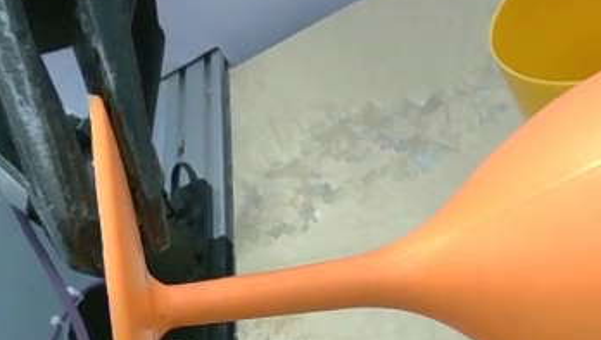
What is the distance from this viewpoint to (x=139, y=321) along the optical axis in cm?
10.9

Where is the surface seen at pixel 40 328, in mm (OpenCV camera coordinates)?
(-219, 133, 600)

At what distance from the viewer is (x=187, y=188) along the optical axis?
24.37 inches

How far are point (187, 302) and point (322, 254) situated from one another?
0.40 metres

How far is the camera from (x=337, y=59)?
2.208ft

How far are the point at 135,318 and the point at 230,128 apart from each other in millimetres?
583

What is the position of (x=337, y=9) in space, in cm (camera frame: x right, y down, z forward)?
(3.0, -14.9, 75.7)

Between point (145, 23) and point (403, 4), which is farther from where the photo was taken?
point (403, 4)

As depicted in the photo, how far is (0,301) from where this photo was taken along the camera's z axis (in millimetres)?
658

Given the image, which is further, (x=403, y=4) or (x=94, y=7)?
(x=403, y=4)

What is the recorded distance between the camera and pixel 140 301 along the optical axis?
114 millimetres

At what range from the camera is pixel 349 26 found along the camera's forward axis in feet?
2.30

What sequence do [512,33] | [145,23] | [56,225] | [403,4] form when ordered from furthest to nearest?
[403,4] → [512,33] → [145,23] → [56,225]

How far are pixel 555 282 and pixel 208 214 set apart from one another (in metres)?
0.49

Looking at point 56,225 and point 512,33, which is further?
point 512,33

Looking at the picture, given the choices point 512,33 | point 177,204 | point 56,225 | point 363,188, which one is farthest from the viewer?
point 177,204

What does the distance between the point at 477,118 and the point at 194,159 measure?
0.25 meters

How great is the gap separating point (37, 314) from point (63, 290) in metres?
0.04

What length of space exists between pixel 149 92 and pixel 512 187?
3.09 inches

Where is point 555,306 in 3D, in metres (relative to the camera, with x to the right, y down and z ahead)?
(0.040, 0.022, 0.127)

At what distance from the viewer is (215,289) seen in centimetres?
12.9

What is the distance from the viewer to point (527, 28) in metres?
0.34

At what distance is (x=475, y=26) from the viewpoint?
24.11 inches
